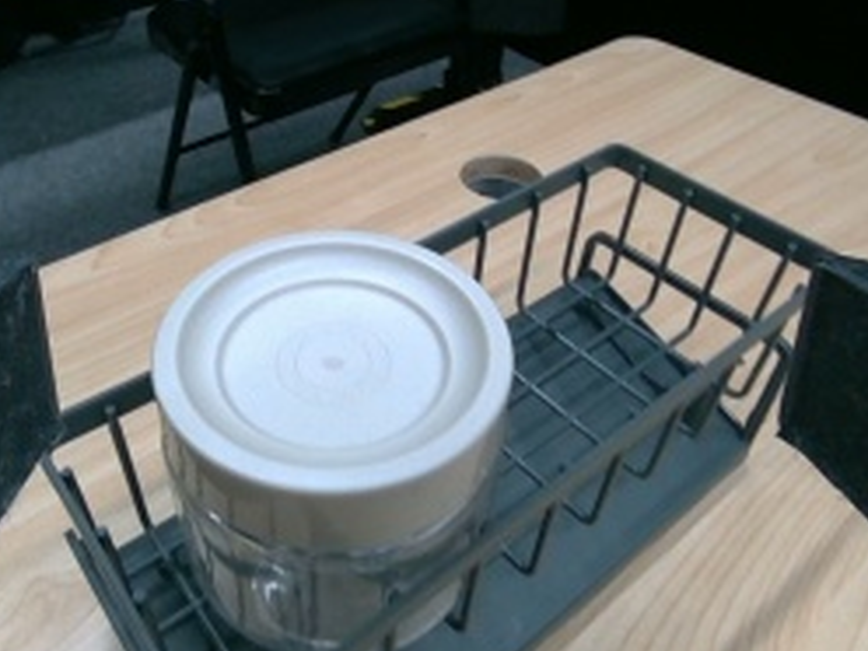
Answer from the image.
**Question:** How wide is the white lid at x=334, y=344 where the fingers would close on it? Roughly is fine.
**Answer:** 0.07 m.

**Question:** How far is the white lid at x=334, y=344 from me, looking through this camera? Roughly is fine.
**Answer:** 0.17 m.

